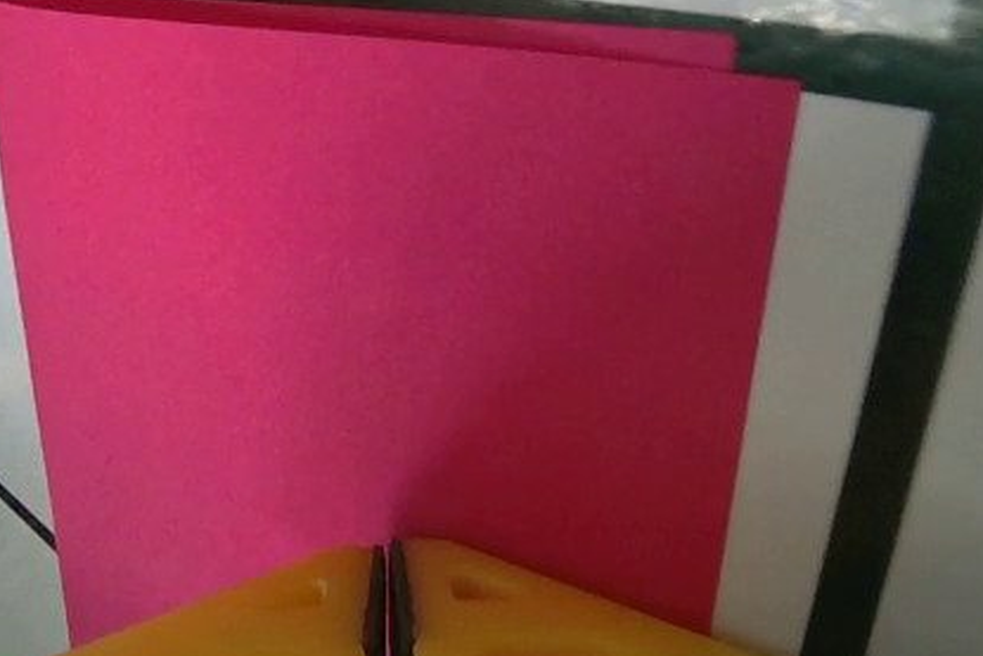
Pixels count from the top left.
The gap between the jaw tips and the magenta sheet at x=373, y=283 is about 1.3 in.
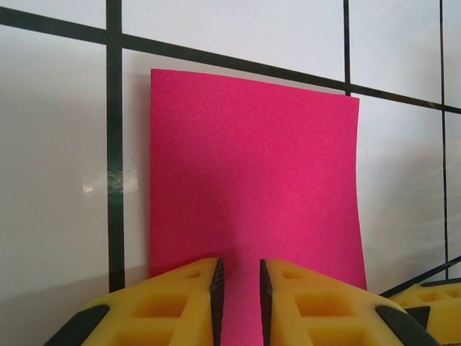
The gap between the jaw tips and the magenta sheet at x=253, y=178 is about 1.2 in.
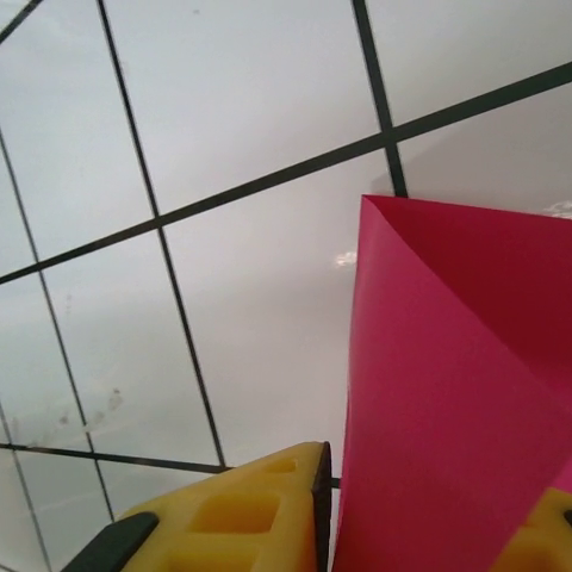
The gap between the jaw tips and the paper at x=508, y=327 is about 1.8 in.
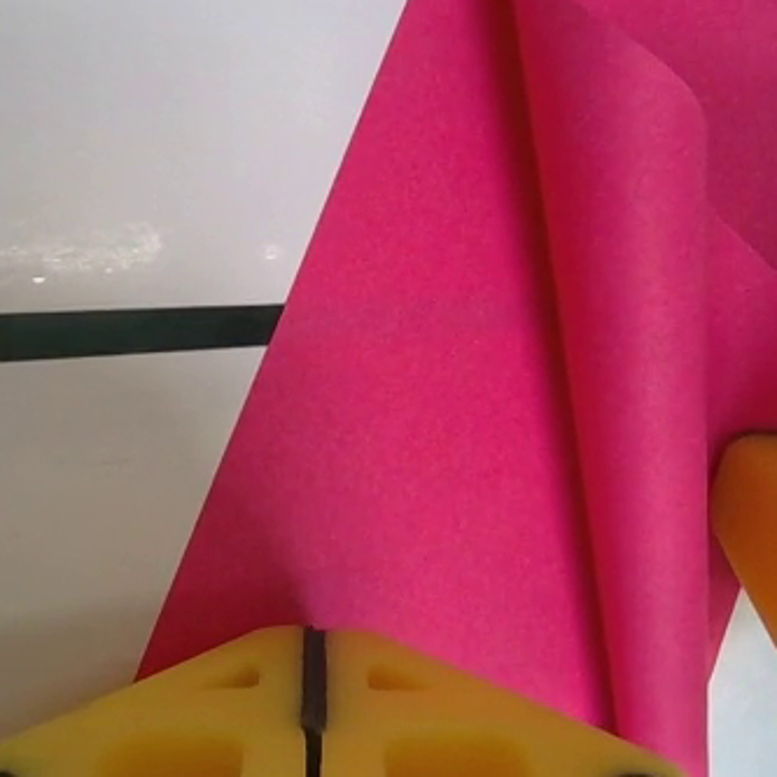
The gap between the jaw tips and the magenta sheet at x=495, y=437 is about 1.4 in.
